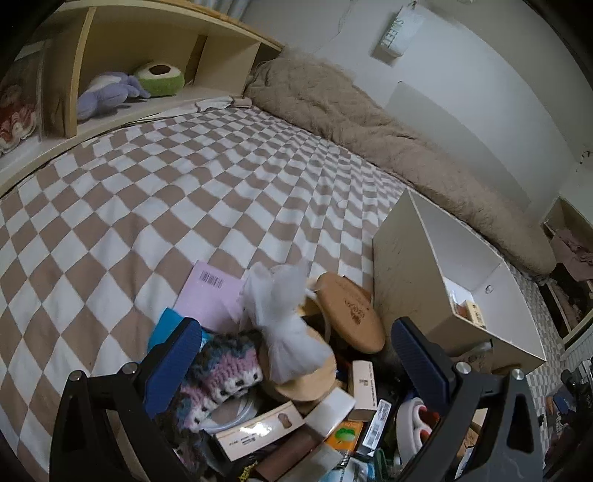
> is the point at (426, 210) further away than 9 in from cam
Yep
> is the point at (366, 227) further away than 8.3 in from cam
Yep
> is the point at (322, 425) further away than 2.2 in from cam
Yep
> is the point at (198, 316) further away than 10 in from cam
Nope
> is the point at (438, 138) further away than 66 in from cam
Nope
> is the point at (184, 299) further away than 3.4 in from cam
Yep
